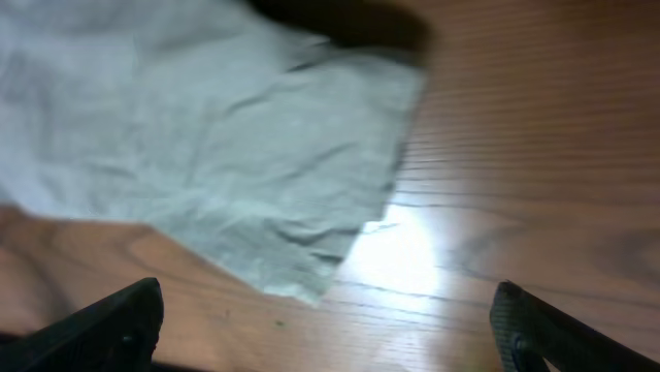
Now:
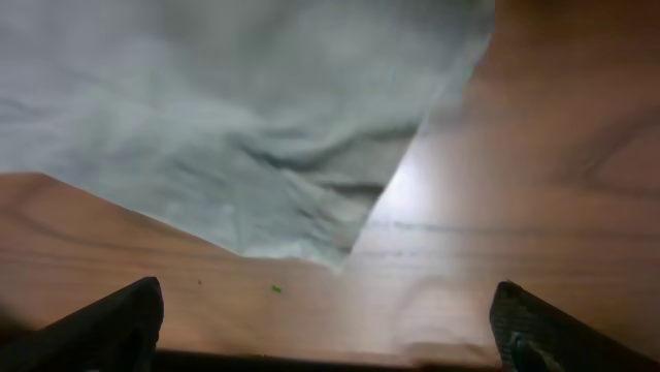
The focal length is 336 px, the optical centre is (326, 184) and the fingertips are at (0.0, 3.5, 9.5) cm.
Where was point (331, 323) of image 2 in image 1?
[314, 354]
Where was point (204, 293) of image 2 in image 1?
[229, 322]
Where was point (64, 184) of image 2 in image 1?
[160, 232]
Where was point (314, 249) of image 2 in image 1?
[303, 291]
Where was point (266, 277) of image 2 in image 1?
[274, 313]
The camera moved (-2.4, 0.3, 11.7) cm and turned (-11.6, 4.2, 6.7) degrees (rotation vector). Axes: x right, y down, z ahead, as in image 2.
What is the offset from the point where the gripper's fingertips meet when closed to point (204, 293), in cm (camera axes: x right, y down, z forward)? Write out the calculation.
In image 1: (229, 322)
Lens distortion: small
Without the rotation = (229, 322) rotated by (11.6, -4.2, -6.7) degrees = (221, 261)
Disparity in y = 261 - 293 = -32 px
Pixels from centre = 261 - 184 = 77 px
Depth = (focal length * move down - pixels from centre * move ahead) / disparity = (336 * 0.3 - 77 * 11.7) / (-32) = (100.8 - 900.9) / (-32) = -800.1 / (-32) = 25.0 cm
Right of the camera: about -9.2 cm
Down from the camera: about 8.2 cm
Offset = (right, down, depth) - fingertips = (-9.2, 8.2, 25.0) - (0.0, 3.5, 9.5) = (-9.2, 4.7, 15.5) cm
If I closed now, would that point be between the fingertips? no
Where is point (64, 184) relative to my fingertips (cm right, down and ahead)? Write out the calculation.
In image 1: (160, 232)
Lens distortion: small
Without the rotation = (160, 232) rotated by (11.6, -4.2, -6.7) degrees = (134, 185)
Disparity in x = 134 - 64 = 70 px
Pixels from centre = 134 - 326 = -192 px
Depth = (focal length * move right - pixels from centre * move ahead) / disparity = (336 * (-2.4) - (-192) * 11.7) / 70 = (-806.4 - (-2246.4)) / 70 = 1440 / 70 = 20.6 cm
Right of the camera: about -16.3 cm
Down from the camera: about 0.0 cm
Offset = (right, down, depth) - fingertips = (-16.3, 0.0, 20.6) - (0.0, 3.5, 9.5) = (-16.3, -3.5, 11.1) cm
If I closed now, would that point be between the fingertips? no
